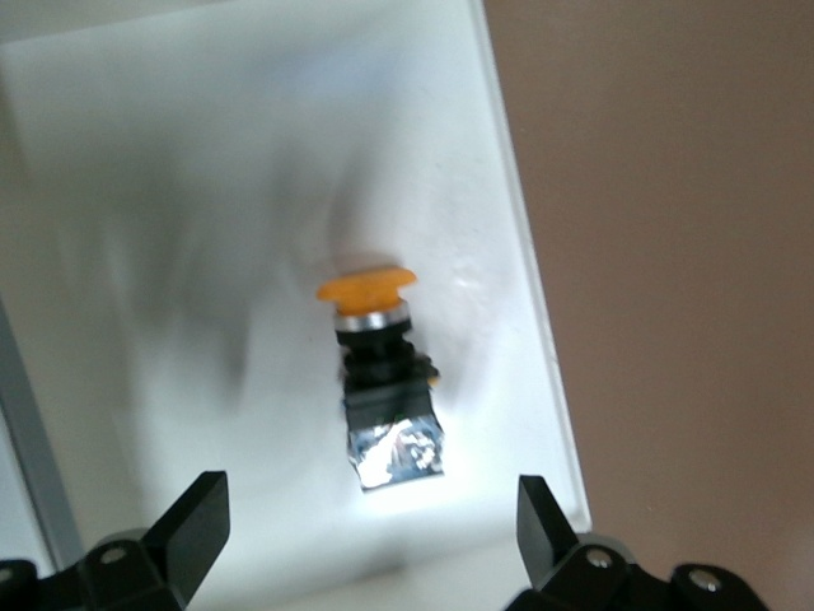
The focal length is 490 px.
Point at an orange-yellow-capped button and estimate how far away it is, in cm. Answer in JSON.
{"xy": [360, 293], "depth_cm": 19.2}
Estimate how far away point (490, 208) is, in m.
0.21
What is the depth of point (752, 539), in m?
0.28
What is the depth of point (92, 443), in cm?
20.2
